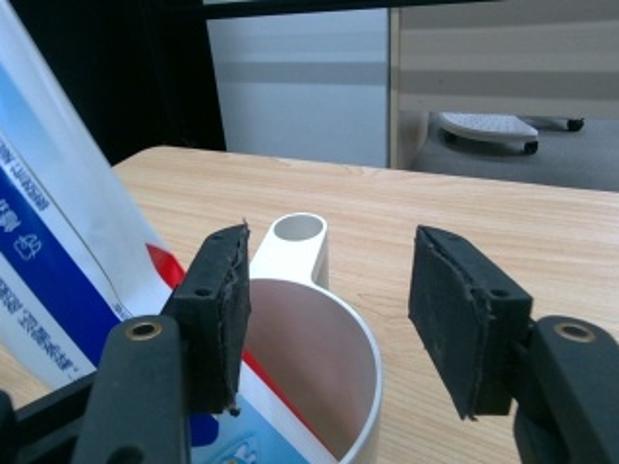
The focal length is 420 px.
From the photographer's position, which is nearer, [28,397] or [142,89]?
[28,397]

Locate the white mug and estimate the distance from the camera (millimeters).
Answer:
(341, 387), 139 millimeters

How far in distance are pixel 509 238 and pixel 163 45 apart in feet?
4.289

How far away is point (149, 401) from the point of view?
0.051 metres

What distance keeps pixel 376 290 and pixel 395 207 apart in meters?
0.109

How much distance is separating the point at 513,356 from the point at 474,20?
1.391 metres

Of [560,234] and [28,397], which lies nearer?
[28,397]

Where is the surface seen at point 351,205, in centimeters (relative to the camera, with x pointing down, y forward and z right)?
(-2.3, 37.2, 3.6)

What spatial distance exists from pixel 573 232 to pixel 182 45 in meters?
1.325

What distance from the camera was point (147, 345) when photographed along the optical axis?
0.062 meters

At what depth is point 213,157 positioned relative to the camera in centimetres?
50.0

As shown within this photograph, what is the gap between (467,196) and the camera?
36.8 cm

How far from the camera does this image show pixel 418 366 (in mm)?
225

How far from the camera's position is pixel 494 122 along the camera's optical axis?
1.809 metres

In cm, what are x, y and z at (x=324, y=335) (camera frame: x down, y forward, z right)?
(3.3, 13.5, 0.5)

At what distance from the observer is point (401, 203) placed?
36.6 cm

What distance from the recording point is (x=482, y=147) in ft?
6.068

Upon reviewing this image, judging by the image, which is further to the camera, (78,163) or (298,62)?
(298,62)
